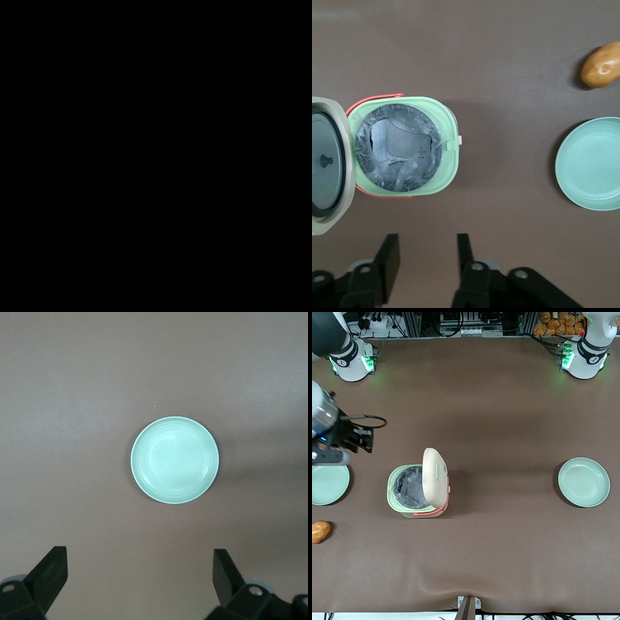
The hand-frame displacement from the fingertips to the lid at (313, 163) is 15.1 centimetres left, 2.4 centimetres up and 14.8 centimetres forward.
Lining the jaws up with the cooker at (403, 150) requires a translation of 5.5 centimetres left and 2.9 centimetres up.
